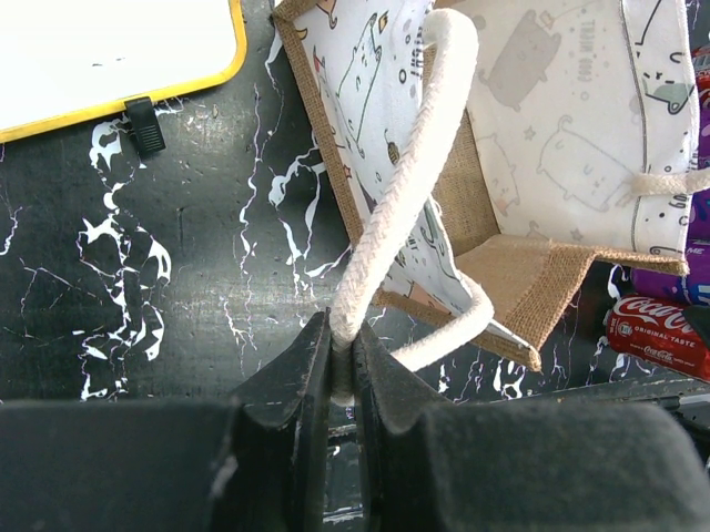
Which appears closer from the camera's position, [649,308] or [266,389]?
[266,389]

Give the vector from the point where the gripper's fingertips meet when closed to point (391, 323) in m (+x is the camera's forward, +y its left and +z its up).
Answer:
(0.199, -0.037, -0.024)

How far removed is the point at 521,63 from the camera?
283 mm

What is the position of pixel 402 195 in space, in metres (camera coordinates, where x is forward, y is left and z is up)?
(0.105, -0.013, 0.018)

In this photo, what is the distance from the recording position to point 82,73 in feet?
0.693

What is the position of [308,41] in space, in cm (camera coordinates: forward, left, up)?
(25.5, 2.3, 13.5)

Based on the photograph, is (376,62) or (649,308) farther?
(649,308)

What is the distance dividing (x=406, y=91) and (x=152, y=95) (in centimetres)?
15.1

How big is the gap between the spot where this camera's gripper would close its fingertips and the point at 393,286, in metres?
0.163

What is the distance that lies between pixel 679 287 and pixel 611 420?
489 mm

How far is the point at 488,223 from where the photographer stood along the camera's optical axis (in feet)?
1.222

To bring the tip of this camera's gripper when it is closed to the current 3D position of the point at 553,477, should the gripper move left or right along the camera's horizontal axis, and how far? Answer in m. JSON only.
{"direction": "right", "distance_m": 0.017}

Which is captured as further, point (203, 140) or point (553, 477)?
point (203, 140)

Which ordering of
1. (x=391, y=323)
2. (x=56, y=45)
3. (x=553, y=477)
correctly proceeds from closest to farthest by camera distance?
(x=553, y=477)
(x=56, y=45)
(x=391, y=323)

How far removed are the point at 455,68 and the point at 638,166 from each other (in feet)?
0.653

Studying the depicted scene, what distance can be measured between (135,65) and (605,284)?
1.504 ft

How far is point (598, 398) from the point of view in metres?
0.477

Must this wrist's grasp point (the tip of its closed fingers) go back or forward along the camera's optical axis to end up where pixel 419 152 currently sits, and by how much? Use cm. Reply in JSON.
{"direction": "back", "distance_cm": 4.5}

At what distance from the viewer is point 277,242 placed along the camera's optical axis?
0.302 metres

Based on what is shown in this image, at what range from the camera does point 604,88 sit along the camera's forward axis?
0.823ft

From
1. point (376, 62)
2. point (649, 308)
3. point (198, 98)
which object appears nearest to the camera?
point (376, 62)

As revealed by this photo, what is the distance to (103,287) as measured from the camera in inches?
10.37

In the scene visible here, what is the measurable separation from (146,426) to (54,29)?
23.2cm

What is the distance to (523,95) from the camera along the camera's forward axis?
0.969 ft

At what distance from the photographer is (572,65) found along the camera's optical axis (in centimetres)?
25.9

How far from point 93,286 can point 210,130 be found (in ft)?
0.392

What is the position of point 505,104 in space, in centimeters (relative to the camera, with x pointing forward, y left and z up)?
(31.0, -11.4, 11.8)
